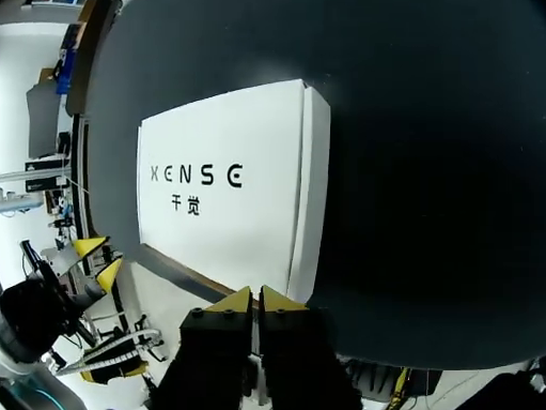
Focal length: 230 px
Q1. please estimate depth for the spot at pixel (87, 74)
Answer in centimetres. A rough figure will do. Leave out the unit.
A1. 108

Q2. whats closer to the camera the spot at pixel (351, 131) or the spot at pixel (115, 310)
A2. spot at pixel (351, 131)

Q3. Please report the distance between the lens and the spot at pixel (224, 226). Answer in centimetres. A rough figure will do. Leave out the unit.
A3. 15

